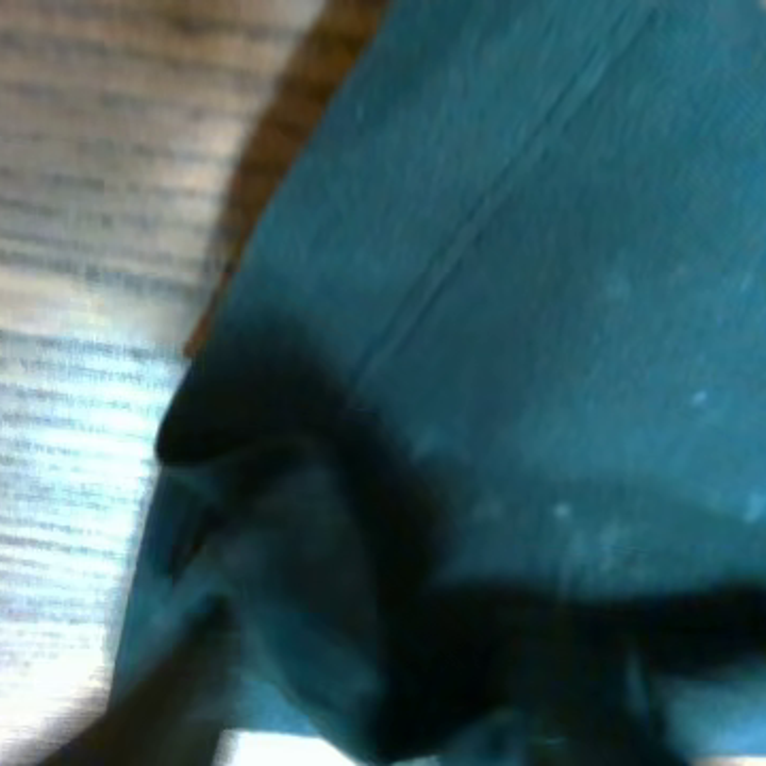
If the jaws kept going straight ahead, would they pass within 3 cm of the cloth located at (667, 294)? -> No.
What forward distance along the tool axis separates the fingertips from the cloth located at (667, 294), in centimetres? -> 3.0 cm.
